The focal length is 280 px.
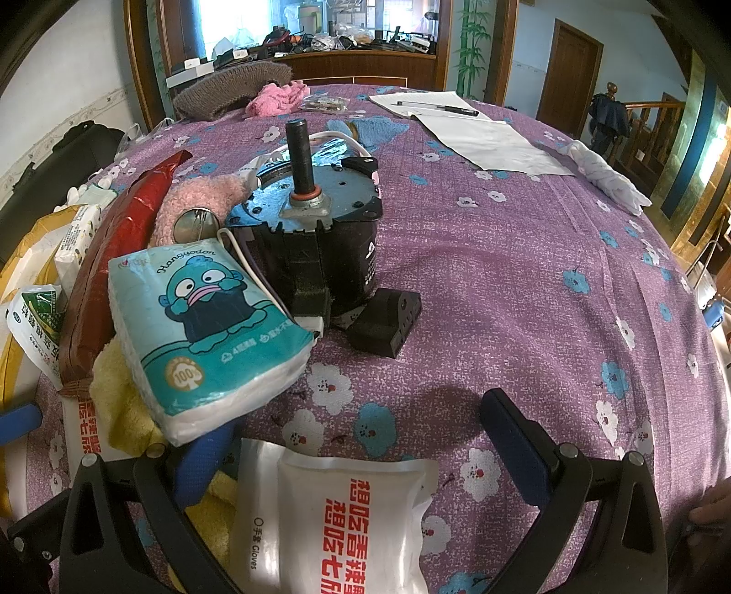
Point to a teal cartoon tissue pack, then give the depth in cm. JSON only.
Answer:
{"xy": [205, 329], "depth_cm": 6.9}

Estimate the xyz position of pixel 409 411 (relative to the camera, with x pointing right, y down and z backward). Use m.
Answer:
(0.019, 0.041, -0.106)

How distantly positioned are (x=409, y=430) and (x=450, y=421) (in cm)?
1.8

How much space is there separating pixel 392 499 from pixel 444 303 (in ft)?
0.305

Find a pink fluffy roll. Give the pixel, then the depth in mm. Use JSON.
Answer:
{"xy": [196, 201], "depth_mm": 104}

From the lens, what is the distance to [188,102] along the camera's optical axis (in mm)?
339

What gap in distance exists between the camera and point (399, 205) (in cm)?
18.7

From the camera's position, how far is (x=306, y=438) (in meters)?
0.098

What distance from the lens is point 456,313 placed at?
5.23 inches

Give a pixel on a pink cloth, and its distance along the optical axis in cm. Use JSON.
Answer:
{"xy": [274, 98], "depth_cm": 34.1}

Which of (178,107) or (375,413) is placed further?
(178,107)

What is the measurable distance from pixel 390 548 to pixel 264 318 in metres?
0.086

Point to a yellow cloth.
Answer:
(118, 401)

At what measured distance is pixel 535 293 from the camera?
142 millimetres

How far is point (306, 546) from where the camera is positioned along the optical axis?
65 millimetres

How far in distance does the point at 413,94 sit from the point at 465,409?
541 mm

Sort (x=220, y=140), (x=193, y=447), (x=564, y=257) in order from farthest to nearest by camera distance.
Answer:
1. (x=220, y=140)
2. (x=564, y=257)
3. (x=193, y=447)

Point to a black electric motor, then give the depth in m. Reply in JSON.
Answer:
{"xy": [310, 228], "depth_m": 0.093}

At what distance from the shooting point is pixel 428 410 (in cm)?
10.6

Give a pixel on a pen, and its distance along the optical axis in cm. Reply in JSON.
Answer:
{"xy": [461, 110], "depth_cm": 36.8}

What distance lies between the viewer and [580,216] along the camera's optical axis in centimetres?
20.0

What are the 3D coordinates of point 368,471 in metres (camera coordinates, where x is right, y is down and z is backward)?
(0.002, 0.058, -0.089)

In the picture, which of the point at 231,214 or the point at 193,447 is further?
the point at 231,214
